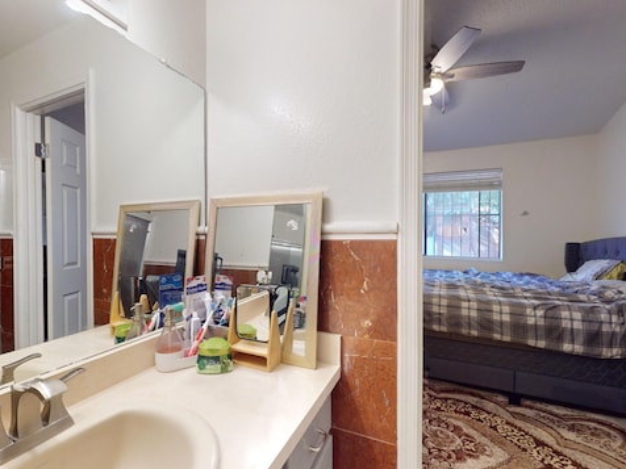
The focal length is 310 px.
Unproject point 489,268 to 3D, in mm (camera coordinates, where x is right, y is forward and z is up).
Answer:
(2319, 4435, -458)

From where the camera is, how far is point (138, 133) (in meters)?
0.98

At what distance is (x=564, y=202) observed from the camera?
406 centimetres

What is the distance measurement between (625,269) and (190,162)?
12.3 feet

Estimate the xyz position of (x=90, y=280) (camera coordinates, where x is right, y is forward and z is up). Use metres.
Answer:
(-0.62, 0.79, -0.13)

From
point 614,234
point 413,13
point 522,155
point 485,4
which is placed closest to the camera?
point 413,13

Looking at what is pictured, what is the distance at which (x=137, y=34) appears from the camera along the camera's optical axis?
3.21 feet

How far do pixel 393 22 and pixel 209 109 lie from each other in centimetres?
68

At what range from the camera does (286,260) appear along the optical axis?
1022 mm

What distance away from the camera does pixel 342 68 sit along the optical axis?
38.6 inches

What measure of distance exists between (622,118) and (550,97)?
0.78 meters

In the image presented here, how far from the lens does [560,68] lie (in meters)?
2.86

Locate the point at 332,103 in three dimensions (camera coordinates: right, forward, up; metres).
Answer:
(0.05, 0.99, 0.42)

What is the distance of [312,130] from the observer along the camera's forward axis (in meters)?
1.01

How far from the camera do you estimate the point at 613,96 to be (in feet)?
10.8

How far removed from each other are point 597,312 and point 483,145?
2827 millimetres

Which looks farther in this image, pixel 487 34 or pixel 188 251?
pixel 487 34

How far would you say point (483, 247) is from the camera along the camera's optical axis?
14.9 feet

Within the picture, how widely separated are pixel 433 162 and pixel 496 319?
9.65 feet

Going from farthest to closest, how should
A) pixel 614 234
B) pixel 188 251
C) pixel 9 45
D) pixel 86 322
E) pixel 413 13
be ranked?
pixel 614 234
pixel 188 251
pixel 413 13
pixel 86 322
pixel 9 45

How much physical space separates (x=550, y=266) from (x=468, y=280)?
1.75 metres

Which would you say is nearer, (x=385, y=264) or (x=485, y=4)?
(x=385, y=264)

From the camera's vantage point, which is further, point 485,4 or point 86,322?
point 485,4
